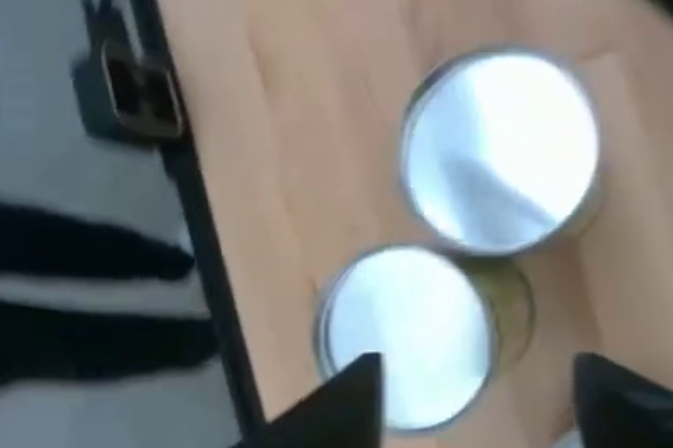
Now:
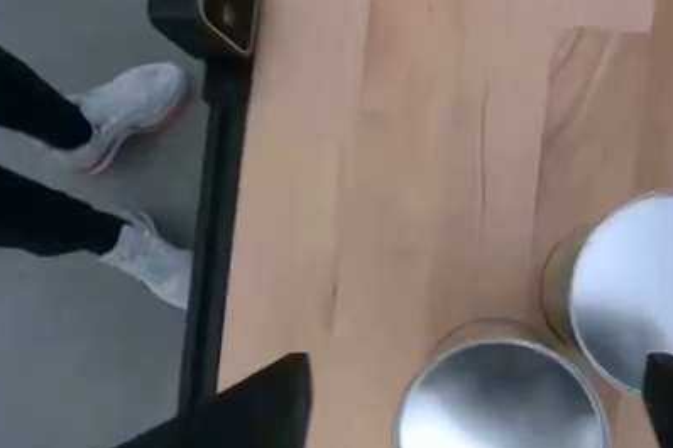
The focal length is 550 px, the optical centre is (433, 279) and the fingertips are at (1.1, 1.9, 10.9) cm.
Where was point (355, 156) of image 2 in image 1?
[288, 171]
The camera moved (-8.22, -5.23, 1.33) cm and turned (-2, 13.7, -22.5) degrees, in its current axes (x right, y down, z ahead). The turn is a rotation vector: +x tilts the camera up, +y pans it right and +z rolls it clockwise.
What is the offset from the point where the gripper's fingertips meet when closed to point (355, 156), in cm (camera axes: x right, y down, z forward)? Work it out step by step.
Same point in image 1: (288, 171)
Lens distortion: small
With the camera's turn undone = (288, 171) rotated by (2, -13.7, 22.5) degrees = (201, 62)
Shift in x = 201 - 355 = -154 px
Pixels from centre = 201 - 433 = -232 px
Depth = (focal length * move right - pixels from centre * move ahead) / shift = (550 * (-8.22) - (-232) * 1.33) / (-154) = (-4521 - (-308.56)) / (-154) = -4212.44 / (-154) = 27.4 cm
Right of the camera = (x - centre x) * depth / focal length = (355 - 433) * 27.4 / 550 = -3.9 cm
Down from the camera = (y - centre y) * depth / focal length = (156 - 279) * 27.4 / 550 = -6.1 cm
Offset = (right, down, depth) - fingertips = (-3.9, -6.1, 27.4) - (1.1, 1.9, 10.9) = (-5.0, -8.0, 16.5) cm
If I closed now, would that point be between the fingertips? no
